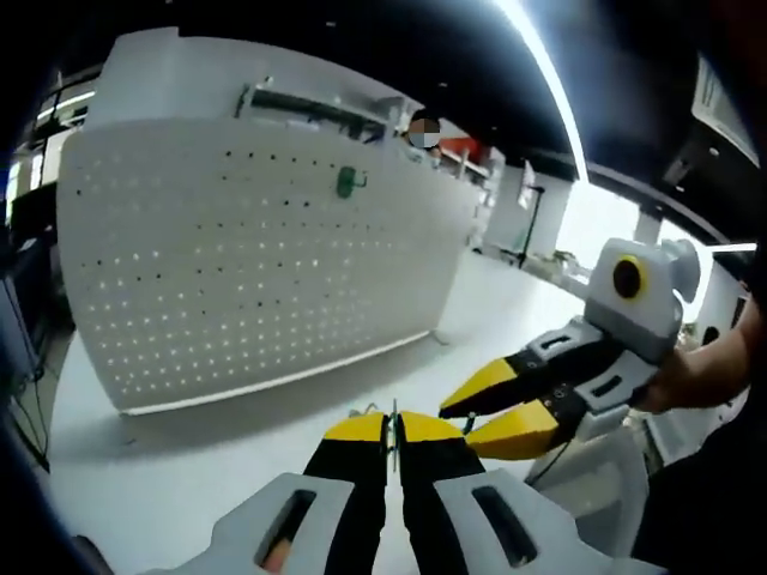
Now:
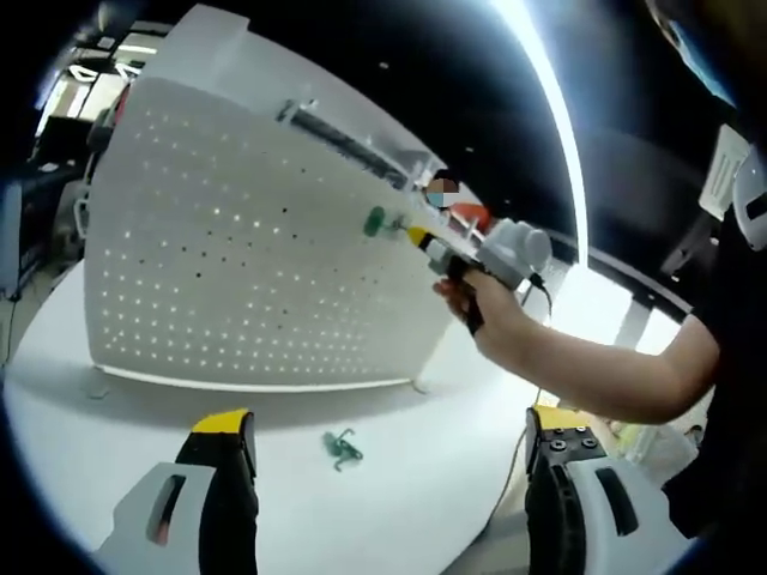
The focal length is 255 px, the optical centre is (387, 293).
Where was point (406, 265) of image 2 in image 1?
[397, 217]
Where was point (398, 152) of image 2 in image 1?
[371, 103]
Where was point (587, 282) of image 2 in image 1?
[591, 197]
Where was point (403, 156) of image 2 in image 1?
[376, 105]
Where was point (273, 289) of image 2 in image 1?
[260, 283]
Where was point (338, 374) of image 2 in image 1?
[351, 346]
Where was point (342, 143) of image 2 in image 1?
[310, 108]
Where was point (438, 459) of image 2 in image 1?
hidden
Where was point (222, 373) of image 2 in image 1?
[236, 378]
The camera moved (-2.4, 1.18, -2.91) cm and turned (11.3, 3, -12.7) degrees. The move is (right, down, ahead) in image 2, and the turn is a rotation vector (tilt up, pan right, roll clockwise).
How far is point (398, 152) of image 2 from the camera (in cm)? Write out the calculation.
In image 1: (371, 103)
Lens distortion: too large to triangulate
Depth by eye ≈ 299.9 cm
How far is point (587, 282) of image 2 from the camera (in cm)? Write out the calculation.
In image 1: (591, 197)
Lens distortion: too large to triangulate
Depth by eye ≈ 402.4 cm
